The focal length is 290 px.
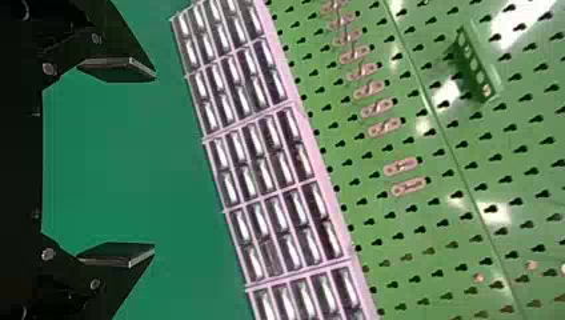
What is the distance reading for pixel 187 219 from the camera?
0.514 m

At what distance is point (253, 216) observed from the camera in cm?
59.7

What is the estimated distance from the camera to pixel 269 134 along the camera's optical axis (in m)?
0.597

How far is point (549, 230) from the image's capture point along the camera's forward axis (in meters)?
0.576

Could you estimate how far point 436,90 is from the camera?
25.87 inches

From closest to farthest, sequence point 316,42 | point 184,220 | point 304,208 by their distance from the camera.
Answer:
point 184,220 < point 304,208 < point 316,42

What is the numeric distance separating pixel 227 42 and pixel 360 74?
32.7 cm

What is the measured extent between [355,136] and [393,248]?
0.276m

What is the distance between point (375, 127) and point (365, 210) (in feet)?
0.651

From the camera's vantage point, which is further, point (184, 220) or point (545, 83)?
point (545, 83)

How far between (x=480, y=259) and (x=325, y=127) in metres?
0.446

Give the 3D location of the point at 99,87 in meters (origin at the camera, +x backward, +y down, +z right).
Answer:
(-0.422, -0.111, -0.273)

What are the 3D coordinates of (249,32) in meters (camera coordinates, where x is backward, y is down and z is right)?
(-0.638, -0.289, -0.076)

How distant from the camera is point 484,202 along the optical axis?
2.010ft

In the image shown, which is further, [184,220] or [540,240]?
[540,240]

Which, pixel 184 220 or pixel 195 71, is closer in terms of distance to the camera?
pixel 184 220

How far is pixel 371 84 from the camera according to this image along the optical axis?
70.0 centimetres

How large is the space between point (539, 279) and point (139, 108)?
0.832 m

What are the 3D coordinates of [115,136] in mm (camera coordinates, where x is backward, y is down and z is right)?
(-420, -38, -248)

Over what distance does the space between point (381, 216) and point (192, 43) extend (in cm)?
60.0

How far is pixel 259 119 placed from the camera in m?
0.610

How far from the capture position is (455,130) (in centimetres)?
64.0

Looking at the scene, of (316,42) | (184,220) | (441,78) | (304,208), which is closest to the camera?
(184,220)
